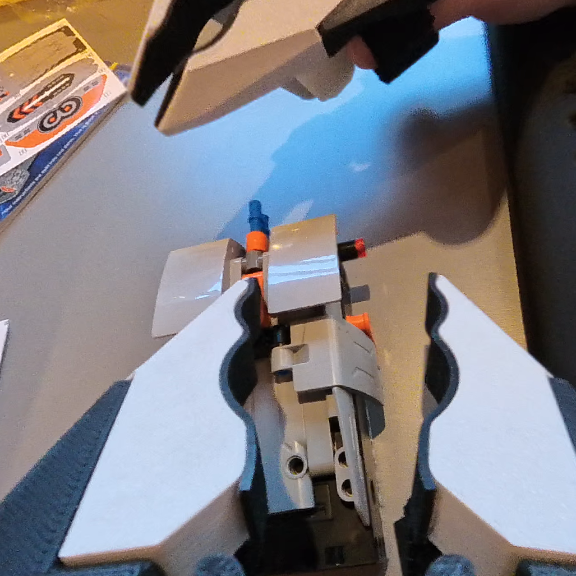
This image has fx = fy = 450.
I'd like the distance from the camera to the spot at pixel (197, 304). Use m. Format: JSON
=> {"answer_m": 0.155}
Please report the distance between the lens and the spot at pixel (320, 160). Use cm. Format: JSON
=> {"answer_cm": 24.5}
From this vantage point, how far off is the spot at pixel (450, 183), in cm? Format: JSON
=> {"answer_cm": 21.2}
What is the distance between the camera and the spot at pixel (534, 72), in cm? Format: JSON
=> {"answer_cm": 20.2}
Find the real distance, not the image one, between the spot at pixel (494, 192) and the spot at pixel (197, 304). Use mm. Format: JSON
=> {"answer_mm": 143}
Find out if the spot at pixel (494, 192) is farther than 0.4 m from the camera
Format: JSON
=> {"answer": false}
